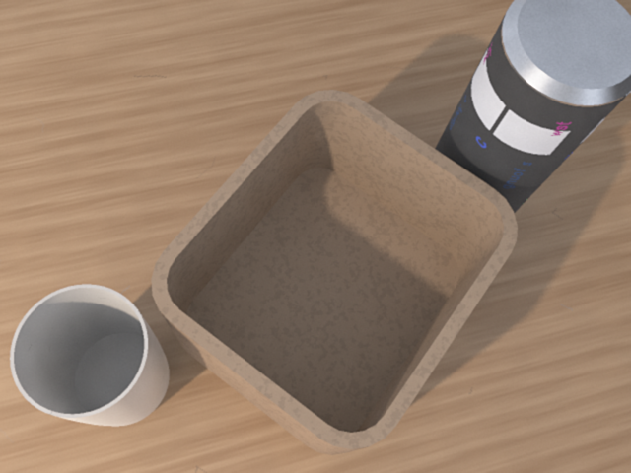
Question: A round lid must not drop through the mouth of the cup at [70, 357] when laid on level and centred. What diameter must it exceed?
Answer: approximately 4.6 cm

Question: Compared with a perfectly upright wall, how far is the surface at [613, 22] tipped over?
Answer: approximately 90°

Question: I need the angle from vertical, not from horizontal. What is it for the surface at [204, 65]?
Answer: approximately 90°

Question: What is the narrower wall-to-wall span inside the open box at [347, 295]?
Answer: approximately 10.0 cm

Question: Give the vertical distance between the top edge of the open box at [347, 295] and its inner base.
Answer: approximately 6.6 cm

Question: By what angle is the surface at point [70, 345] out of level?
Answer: approximately 87°

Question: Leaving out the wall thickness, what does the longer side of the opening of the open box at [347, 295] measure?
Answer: approximately 11.5 cm

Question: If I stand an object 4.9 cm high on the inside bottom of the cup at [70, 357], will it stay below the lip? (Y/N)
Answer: Y

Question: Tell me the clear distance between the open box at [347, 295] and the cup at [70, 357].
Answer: approximately 0.7 cm

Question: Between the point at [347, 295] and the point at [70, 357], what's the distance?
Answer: approximately 13.3 cm

